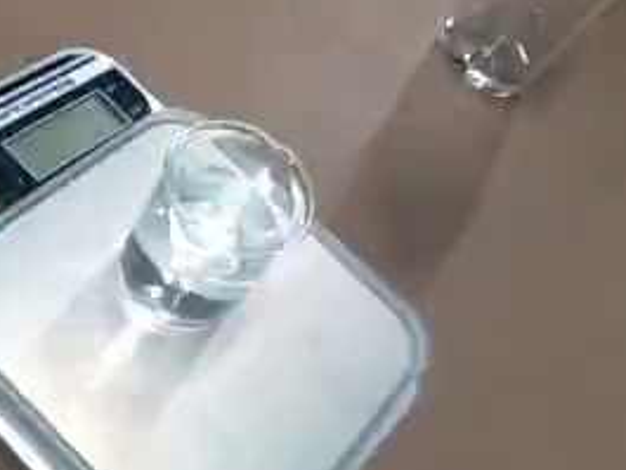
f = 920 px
[request] Depth to the point at (3, 180), please. I need it in cm. Roughly is fine. Return JSON.
[reply] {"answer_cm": 33}
[request] What distance is the point at (563, 320) from the camera at? I need it in cm. Roughly is fine. Return JSON.
[reply] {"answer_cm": 46}
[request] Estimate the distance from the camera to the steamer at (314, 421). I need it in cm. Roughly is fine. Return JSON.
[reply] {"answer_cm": null}
[request] Point to a grey display. Return JSON.
[reply] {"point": [67, 133]}
